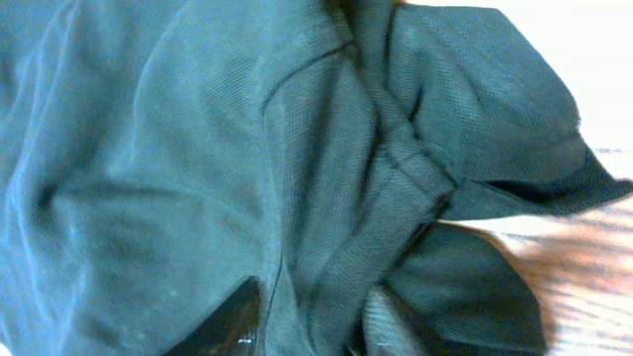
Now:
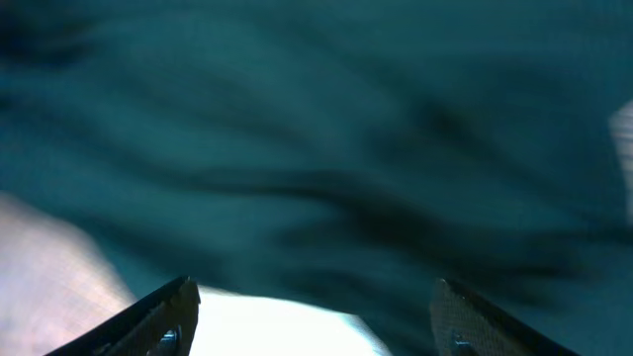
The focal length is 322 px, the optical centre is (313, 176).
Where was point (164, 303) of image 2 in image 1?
on the gripper
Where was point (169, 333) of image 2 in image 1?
on the gripper
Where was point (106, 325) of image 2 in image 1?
on the gripper
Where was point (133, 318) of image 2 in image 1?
on the gripper
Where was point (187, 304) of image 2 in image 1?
on the gripper
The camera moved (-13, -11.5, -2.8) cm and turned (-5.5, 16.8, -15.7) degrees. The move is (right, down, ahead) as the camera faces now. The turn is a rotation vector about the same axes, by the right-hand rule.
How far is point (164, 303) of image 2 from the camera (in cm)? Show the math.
Same point in image 1: it moves with the camera, so can't triangulate
Depth by eye ≈ 7.4 cm
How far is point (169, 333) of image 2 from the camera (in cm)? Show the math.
Same point in image 1: it moves with the camera, so can't triangulate
Depth by eye ≈ 7.8 cm
